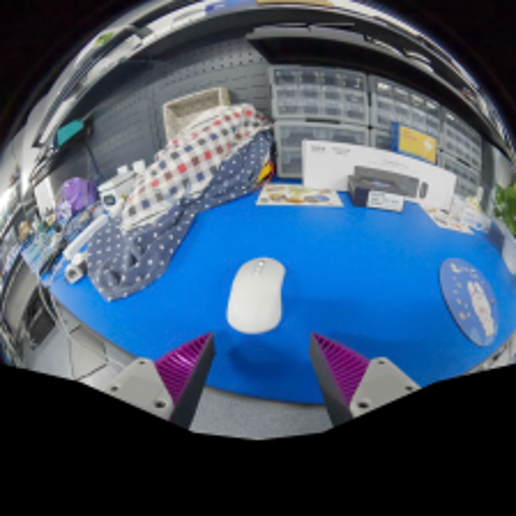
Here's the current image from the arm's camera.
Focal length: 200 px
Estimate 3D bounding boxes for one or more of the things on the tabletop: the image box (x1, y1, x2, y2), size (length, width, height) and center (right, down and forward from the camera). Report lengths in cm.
- white computer mouse: [226, 258, 286, 334]; [10.0, 6.2, 3.1]; [0.1, 4.4, 24.1] cm

